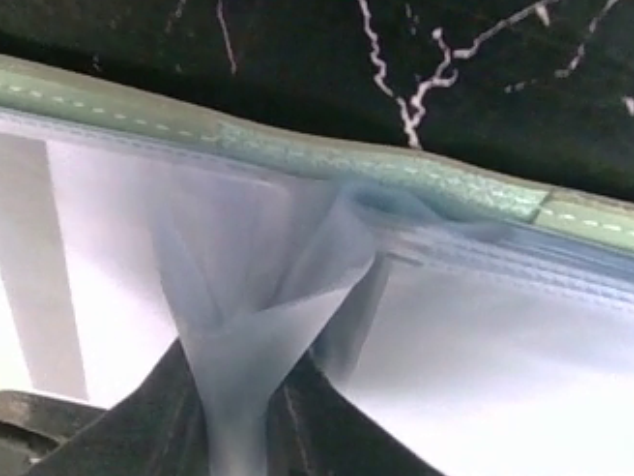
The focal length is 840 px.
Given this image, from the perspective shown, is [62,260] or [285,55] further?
[62,260]

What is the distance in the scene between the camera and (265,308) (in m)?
0.125

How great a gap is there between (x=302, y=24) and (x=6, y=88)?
4.3cm

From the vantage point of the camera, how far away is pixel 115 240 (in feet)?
0.441

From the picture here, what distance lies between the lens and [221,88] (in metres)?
0.110

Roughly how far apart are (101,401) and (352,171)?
10.4 cm

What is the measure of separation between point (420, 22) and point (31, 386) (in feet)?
0.444

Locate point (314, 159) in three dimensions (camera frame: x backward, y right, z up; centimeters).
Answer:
(-11.3, -0.1, 1.1)

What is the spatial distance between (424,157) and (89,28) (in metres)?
0.047

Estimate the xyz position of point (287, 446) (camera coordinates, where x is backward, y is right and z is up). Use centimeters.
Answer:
(-9.2, -0.3, -2.3)

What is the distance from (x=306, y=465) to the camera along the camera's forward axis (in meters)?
0.083

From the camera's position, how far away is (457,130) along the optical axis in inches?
4.28

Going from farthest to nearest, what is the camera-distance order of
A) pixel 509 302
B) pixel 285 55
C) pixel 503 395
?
pixel 503 395
pixel 509 302
pixel 285 55

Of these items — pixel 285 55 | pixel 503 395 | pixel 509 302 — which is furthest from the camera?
pixel 503 395

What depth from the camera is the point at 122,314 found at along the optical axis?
0.153 m

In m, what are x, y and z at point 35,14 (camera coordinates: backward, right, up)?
(-0.106, -0.037, 0.029)

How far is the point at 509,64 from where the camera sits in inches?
3.90

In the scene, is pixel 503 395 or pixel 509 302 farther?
pixel 503 395

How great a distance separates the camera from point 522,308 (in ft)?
0.417

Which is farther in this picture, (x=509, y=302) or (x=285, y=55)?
(x=509, y=302)

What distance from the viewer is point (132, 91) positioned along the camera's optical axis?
11.1 centimetres
